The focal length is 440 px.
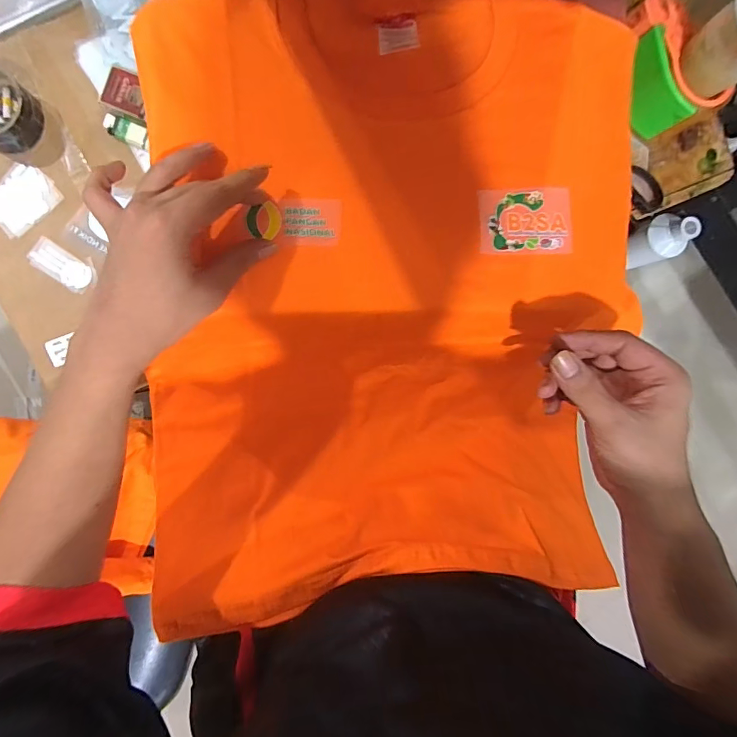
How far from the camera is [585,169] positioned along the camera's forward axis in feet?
1.239

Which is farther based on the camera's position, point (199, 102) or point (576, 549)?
point (576, 549)

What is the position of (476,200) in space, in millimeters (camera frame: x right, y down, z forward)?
(83, -134, 360)

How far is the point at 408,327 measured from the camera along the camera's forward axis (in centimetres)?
37.5

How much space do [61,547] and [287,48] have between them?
393mm

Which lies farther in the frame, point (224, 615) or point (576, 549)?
point (576, 549)

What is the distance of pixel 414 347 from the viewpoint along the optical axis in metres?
0.406

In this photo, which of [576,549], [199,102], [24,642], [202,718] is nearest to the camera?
[24,642]

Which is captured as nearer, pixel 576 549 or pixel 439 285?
pixel 439 285

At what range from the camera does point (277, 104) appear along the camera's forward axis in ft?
1.093

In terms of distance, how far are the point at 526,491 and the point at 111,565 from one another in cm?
57.9

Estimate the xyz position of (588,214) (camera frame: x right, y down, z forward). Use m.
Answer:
(0.178, -0.126, 0.381)

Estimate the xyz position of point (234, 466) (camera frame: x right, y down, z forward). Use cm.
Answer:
(-14.3, 10.4, 45.0)

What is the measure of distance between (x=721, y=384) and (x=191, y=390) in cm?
149.0

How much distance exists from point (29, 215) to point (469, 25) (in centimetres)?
53.0

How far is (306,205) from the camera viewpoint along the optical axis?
0.337 metres

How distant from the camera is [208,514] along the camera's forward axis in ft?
1.415

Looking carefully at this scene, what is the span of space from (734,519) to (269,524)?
5.128 ft

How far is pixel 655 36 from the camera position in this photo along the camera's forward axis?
0.486 m

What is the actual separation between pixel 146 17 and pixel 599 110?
14.14 inches

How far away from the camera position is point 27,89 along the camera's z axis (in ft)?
1.611

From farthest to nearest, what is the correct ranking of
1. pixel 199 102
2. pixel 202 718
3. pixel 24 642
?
pixel 202 718
pixel 199 102
pixel 24 642

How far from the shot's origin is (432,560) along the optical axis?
1.346 ft
